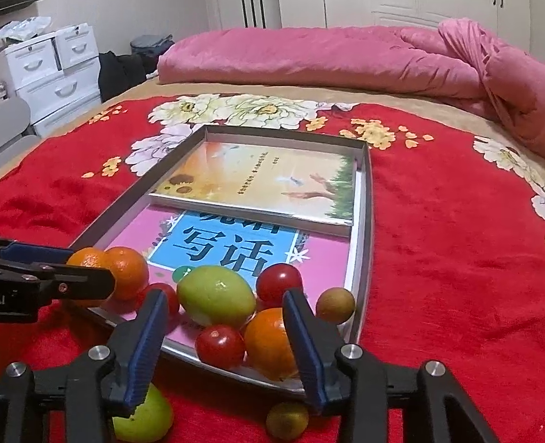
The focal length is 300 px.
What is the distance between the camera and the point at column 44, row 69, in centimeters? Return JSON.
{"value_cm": 94.3}
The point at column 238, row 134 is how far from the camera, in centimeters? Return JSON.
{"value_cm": 38.4}
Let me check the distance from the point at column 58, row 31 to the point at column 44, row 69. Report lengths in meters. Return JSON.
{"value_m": 0.216}
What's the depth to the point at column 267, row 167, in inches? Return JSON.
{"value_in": 13.1}
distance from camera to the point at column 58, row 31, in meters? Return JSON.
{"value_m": 0.928}
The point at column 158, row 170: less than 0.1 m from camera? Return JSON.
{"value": false}
